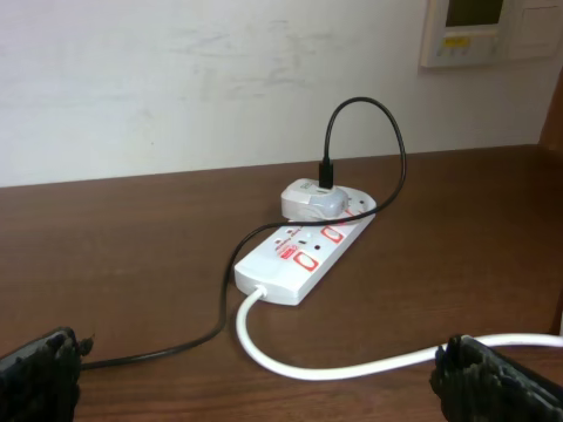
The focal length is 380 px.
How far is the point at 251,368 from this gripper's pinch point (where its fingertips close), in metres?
0.213

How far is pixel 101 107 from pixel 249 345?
43.1cm

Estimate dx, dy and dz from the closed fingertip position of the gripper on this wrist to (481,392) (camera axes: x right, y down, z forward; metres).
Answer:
(0.046, 0.003, -0.014)

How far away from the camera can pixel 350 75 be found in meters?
0.578

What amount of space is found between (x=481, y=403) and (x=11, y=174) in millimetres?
676

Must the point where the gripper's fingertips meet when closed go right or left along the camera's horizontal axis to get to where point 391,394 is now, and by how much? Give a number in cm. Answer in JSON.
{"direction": "right", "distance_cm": 8.1}

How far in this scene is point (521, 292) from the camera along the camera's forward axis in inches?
13.96

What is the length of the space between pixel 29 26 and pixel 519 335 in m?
0.642

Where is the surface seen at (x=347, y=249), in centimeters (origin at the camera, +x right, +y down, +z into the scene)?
(7.2, 4.1, 41.8)

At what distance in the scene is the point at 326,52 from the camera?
0.557 metres

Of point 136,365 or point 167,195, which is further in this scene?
point 167,195

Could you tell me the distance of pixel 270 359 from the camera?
0.940 feet

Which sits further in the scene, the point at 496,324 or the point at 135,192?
the point at 135,192

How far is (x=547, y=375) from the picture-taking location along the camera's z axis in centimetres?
28.1

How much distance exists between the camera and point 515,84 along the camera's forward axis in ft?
2.034

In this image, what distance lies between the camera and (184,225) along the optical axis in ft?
1.530

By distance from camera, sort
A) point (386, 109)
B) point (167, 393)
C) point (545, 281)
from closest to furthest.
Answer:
1. point (167, 393)
2. point (545, 281)
3. point (386, 109)

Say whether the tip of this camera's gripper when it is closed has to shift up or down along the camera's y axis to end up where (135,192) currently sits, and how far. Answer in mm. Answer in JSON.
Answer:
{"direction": "up", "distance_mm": 61}

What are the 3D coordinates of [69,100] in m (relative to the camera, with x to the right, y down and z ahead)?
(-0.305, -0.160, 0.532)

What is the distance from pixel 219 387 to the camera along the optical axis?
10.83 inches

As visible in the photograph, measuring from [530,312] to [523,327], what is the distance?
22 millimetres

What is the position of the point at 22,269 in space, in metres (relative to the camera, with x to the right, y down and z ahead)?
(-0.280, 0.063, 0.397)

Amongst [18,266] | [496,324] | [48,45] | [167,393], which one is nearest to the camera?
[167,393]

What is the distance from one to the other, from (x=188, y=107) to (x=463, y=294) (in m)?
0.438

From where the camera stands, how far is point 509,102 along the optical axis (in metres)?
0.633

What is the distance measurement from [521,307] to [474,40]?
411 millimetres
